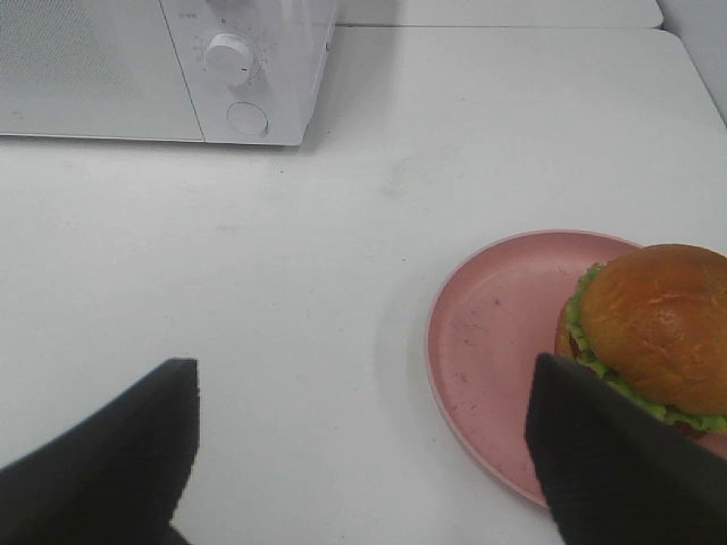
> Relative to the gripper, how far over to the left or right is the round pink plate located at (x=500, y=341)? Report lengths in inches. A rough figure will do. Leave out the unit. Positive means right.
4
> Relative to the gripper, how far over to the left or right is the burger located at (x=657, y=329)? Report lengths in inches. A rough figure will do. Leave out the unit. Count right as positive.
6
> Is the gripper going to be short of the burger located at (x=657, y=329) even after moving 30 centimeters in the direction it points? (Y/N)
N
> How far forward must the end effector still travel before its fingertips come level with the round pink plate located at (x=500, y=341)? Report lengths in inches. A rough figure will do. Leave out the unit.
10
